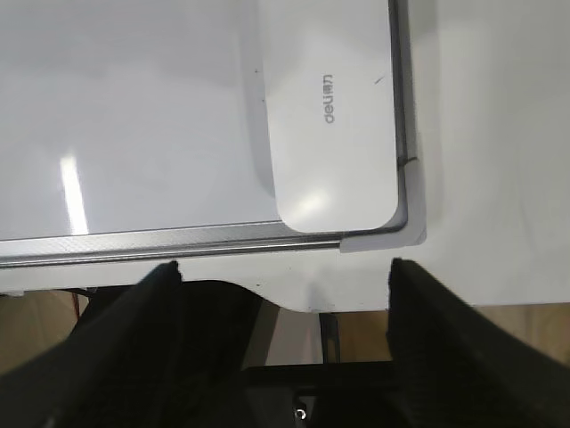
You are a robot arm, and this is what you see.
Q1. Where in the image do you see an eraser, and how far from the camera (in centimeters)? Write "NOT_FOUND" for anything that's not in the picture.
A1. [335, 134], 21.2 centimeters

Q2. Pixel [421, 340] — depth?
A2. 9.8 centimeters

